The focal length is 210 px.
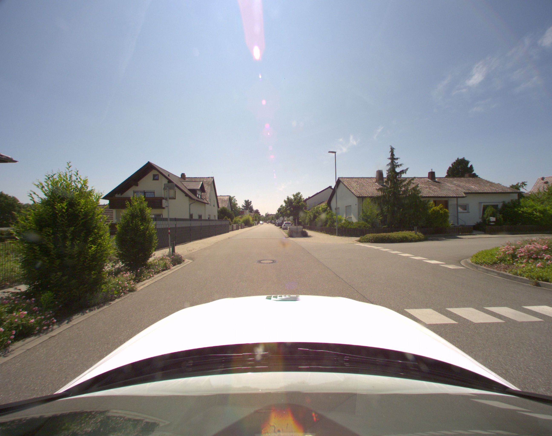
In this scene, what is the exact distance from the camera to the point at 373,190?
73.7 feet

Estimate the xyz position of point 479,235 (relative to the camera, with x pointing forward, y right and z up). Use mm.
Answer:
(18740, 18104, -1665)

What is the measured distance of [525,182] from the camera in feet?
119

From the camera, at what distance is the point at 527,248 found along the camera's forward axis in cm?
582

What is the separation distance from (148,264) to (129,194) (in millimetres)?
22706

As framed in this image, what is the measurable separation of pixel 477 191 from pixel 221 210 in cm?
4148

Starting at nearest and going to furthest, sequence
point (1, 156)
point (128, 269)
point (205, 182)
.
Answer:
point (128, 269), point (1, 156), point (205, 182)

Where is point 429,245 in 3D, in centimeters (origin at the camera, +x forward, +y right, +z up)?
(1263, 912, -172)

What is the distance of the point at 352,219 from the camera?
75.2 feet

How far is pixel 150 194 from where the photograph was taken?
2515 centimetres

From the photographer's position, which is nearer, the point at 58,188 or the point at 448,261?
the point at 58,188

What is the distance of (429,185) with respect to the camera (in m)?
24.4

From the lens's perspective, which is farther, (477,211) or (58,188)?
(477,211)

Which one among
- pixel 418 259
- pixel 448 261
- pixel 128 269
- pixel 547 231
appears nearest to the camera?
pixel 128 269

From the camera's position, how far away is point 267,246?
12.8 m

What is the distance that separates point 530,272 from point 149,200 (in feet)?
90.6

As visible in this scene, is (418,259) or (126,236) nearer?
(126,236)

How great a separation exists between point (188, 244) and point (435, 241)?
18336mm

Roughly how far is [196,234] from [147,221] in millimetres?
11791

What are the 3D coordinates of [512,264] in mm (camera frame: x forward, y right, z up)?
(6398, 7189, -1454)

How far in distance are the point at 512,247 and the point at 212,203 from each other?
34916 mm

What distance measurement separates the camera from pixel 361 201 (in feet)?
71.0

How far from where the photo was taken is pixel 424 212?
58.3 feet
